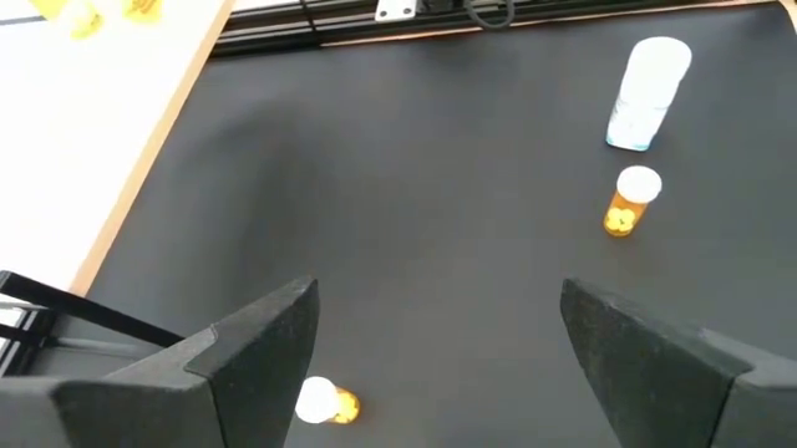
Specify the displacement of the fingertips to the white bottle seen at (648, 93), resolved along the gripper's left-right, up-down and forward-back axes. Right: 17.9 centimetres, up: 4.8 centimetres and forward: 22.9 centimetres
